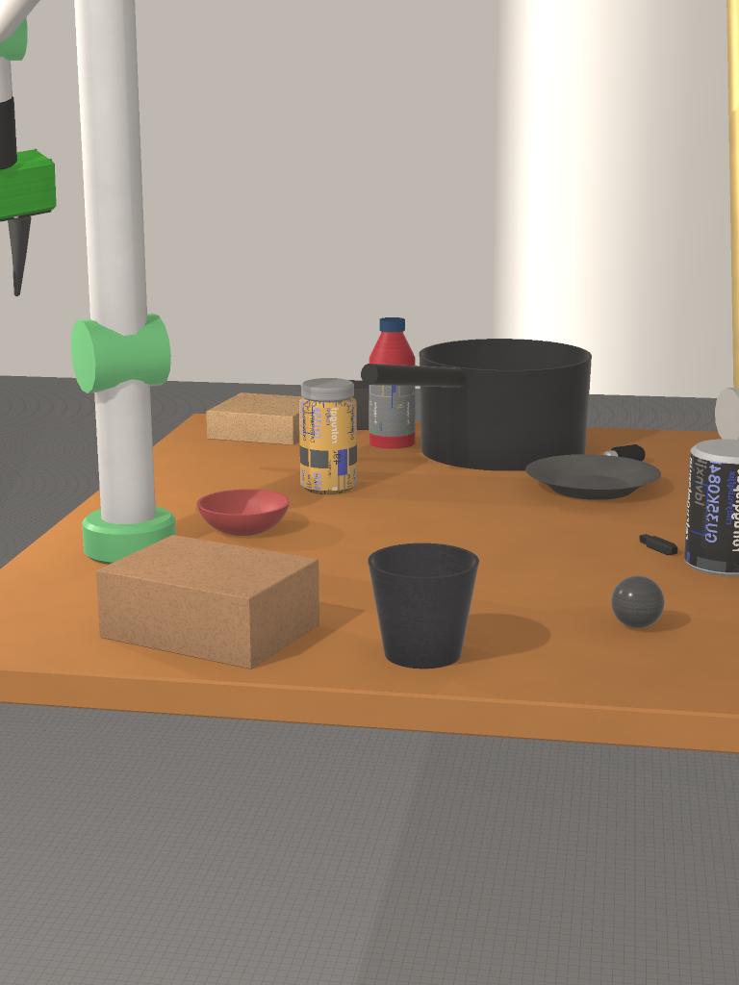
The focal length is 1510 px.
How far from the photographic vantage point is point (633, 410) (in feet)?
18.884

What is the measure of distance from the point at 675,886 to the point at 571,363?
3.446ft

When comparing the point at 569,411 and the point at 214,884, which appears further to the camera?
the point at 214,884

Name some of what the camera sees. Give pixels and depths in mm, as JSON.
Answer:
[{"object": "box", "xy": [209, 600], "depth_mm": 1144}, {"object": "bowl", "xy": [243, 504], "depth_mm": 1513}]

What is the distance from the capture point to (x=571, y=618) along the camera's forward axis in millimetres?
1244

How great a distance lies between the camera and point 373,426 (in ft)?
5.881

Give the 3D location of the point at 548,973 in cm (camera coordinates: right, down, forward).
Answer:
(26.3, 70.6, 220.8)

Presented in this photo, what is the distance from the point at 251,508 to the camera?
1.511m

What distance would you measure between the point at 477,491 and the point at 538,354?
29.3cm

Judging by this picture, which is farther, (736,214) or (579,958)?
(579,958)

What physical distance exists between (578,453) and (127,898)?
1157mm

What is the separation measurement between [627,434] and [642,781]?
113.7cm

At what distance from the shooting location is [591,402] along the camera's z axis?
19.318 ft

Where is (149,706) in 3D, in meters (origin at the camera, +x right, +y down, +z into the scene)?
(-0.166, 0.161, 1.134)

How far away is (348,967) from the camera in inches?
87.67

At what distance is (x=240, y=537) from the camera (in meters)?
1.459

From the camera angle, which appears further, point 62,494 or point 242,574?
point 62,494

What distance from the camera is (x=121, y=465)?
136.7cm
